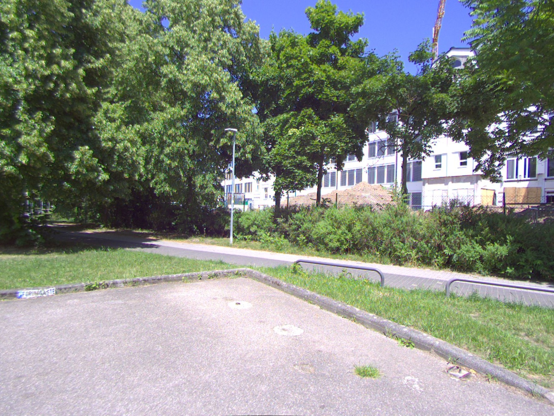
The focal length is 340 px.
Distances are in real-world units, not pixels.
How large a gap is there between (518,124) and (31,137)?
43.2ft

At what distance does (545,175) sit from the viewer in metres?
36.2

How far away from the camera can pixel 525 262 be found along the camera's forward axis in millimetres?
8438

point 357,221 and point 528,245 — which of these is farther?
point 357,221

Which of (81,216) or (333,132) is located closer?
(333,132)

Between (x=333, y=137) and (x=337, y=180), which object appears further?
(x=337, y=180)

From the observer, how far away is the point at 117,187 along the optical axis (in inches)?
471

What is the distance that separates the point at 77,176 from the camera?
416 inches

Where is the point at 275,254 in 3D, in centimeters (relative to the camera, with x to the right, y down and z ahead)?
(-5, 131, 988)

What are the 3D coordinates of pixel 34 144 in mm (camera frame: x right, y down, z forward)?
(-6386, -1600, 8798)

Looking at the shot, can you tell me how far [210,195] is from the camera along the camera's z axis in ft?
52.8

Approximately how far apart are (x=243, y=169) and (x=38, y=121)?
35.4 feet

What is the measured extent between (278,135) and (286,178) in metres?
4.18

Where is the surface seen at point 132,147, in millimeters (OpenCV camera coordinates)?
(-5625, -2241, 13101)

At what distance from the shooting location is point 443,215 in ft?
33.6

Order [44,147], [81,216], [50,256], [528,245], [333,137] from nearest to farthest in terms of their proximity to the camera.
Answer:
[50,256] → [528,245] → [44,147] → [333,137] → [81,216]

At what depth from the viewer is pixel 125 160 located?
1102 cm

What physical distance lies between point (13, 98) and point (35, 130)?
3.37 feet

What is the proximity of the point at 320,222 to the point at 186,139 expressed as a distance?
23.7 ft

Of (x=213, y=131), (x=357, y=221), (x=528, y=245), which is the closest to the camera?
(x=528, y=245)

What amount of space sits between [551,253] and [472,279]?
10.1 ft

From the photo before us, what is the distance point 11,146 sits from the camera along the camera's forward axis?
893 cm

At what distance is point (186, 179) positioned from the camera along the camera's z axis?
1775 cm
